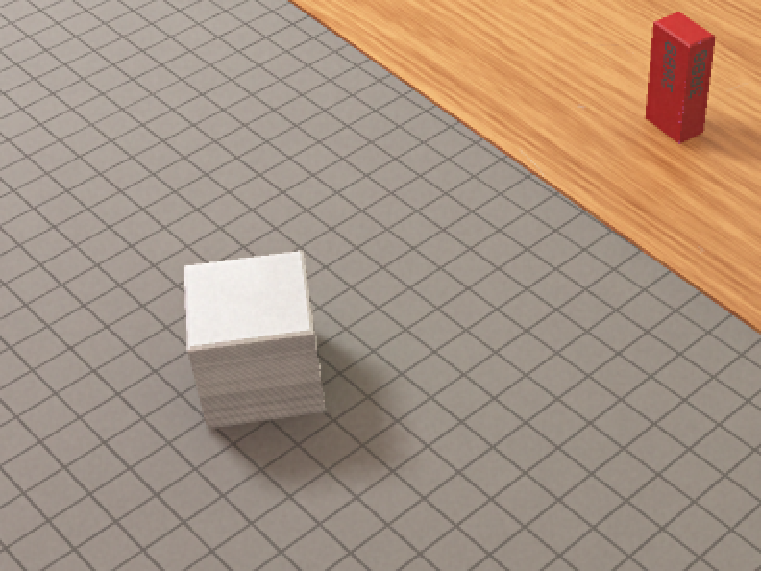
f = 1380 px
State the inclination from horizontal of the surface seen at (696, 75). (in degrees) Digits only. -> 90
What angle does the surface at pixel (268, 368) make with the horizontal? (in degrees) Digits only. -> 90
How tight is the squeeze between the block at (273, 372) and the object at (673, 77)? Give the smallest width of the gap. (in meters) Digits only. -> 0.19
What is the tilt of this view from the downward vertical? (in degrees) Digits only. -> 47
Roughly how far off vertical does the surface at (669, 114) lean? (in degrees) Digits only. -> 0
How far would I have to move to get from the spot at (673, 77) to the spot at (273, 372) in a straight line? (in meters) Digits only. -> 0.22
